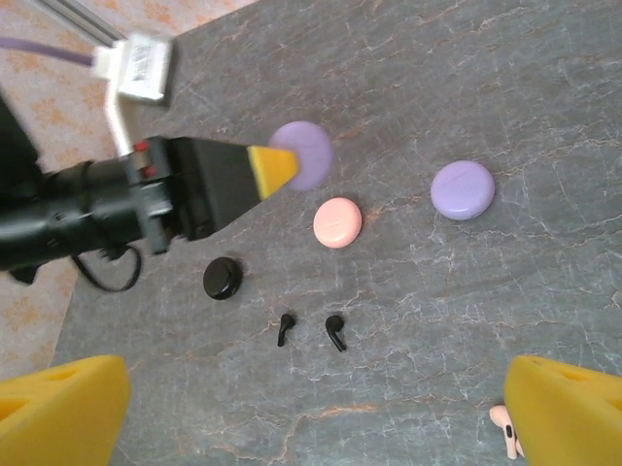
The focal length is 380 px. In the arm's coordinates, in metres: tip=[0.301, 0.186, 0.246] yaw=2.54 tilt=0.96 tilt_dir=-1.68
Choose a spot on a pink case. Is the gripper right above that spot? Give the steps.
Pink case: pixel (337, 222)
Where the gripper would land: (494, 370)
Gap right in the picture ≈ -0.114 m
Gap up in the picture ≈ 0.132 m
Picture right, in the arm's axes = (cos(yaw), sin(yaw)) = (cos(2.54), sin(2.54)) = (-0.824, 0.566)
Picture up, in the arm's axes = (-sin(yaw), cos(yaw)) = (-0.566, -0.824)
Move = gap right · picture right + gap up · picture up = -0.114 · (-0.824, 0.566) + 0.132 · (-0.566, -0.824) = (0.019, -0.173) m
Target = tip + move = (0.301, 0.186) + (0.019, -0.173) = (0.320, 0.013) m
Distance to move = √(0.019² + (-0.173)²) = 0.174 m
Lined up (within 0.02 m)? 0.174 ≥ 0.02, so no
